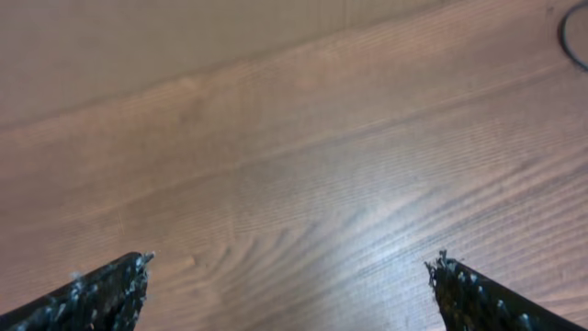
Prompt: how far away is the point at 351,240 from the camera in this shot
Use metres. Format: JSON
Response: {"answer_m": 0.303}

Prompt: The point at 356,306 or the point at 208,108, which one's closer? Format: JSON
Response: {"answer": "point at 356,306"}

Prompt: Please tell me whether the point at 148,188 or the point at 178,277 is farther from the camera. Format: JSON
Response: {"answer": "point at 148,188"}

